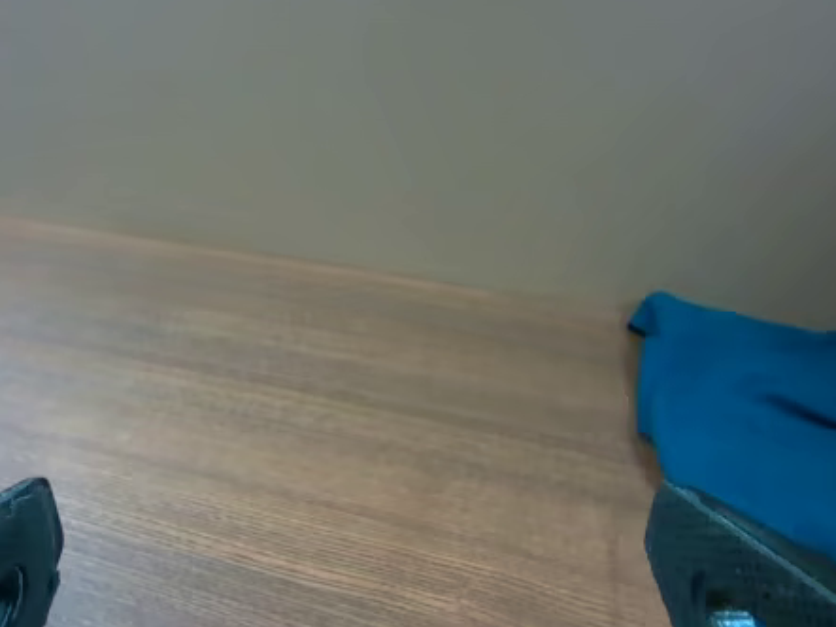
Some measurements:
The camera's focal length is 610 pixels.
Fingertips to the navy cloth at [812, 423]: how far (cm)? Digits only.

43.4

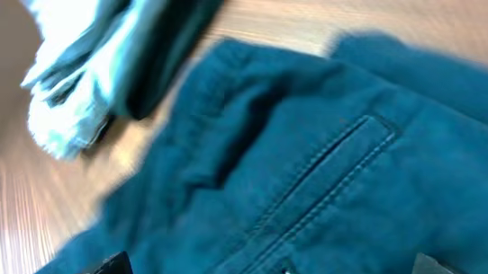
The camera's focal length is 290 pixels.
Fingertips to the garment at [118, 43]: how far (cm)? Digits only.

28.4

